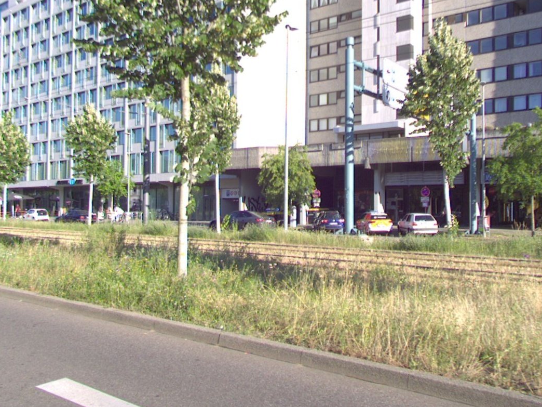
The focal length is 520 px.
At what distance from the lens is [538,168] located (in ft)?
93.1

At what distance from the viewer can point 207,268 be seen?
9003 mm

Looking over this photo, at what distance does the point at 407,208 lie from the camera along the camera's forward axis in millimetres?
45000

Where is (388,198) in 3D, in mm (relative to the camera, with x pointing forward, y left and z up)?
(47312, -10791, 430)

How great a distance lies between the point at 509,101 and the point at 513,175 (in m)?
21.0

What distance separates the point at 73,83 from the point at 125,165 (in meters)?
16.0

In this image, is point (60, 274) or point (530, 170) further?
point (530, 170)

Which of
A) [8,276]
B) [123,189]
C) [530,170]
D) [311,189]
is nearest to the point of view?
[8,276]

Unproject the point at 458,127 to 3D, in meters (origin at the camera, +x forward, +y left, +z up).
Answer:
(17.11, -6.23, 2.47)

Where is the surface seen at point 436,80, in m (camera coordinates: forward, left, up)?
(17.50, -5.66, 4.08)

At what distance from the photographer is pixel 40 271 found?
8.97 m

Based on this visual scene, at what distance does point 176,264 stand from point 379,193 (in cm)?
3479

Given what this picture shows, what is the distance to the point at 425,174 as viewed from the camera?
1523 inches

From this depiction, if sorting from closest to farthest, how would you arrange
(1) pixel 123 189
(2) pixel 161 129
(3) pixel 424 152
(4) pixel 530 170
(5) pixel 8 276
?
(5) pixel 8 276
(4) pixel 530 170
(3) pixel 424 152
(1) pixel 123 189
(2) pixel 161 129

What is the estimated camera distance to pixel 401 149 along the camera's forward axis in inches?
1495

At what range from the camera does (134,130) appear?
197 feet

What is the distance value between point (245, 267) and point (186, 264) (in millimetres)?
1015

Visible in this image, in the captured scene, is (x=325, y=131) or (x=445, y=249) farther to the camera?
(x=325, y=131)

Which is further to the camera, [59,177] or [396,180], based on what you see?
[59,177]

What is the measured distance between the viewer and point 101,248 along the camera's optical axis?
12255mm

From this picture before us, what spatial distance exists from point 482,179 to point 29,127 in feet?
209

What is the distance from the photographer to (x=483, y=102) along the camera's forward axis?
1708 cm

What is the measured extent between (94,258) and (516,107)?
44.4 m
